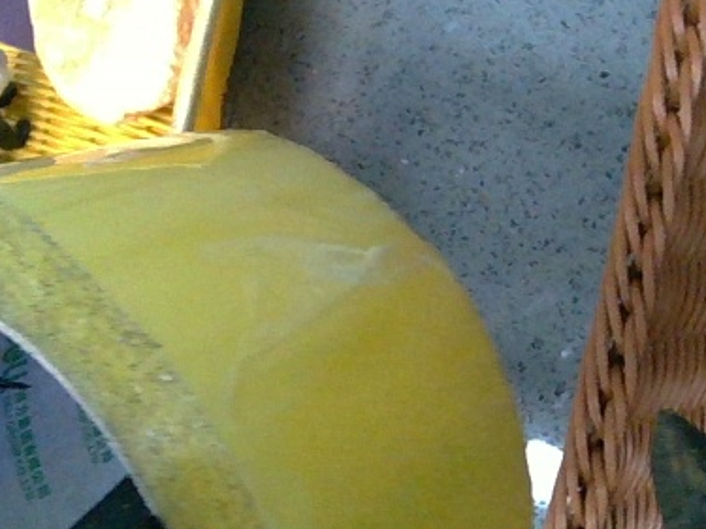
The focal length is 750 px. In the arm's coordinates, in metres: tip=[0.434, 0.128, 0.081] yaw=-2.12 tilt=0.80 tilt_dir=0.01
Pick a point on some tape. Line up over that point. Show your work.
Tape: at (230, 332)
Spot straight below the gripper: (417, 429)
Error right in the image ~ -0.009 m
Error up in the image ~ 0.012 m
Image right, in the arm's axes = (cos(yaw), sin(yaw)) = (cos(-2.12), sin(-2.12)) = (-0.522, -0.853)
Image up, in the arm's axes = (-sin(yaw), cos(yaw)) = (0.853, -0.522)
Move = error right * image right + error up * image up = -0.009 * (-0.522, -0.853) + 0.012 * (0.853, -0.522) = (0.015, 0.001) m
Goal = tip + move = (0.434, 0.128) + (0.015, 0.001) = (0.449, 0.129) m
Length of the move = sqrt(0.015**2 + 0.001**2) = 0.015 m
Lined up before moving (within 0.02 m)? 0.015 < 0.02, so yes
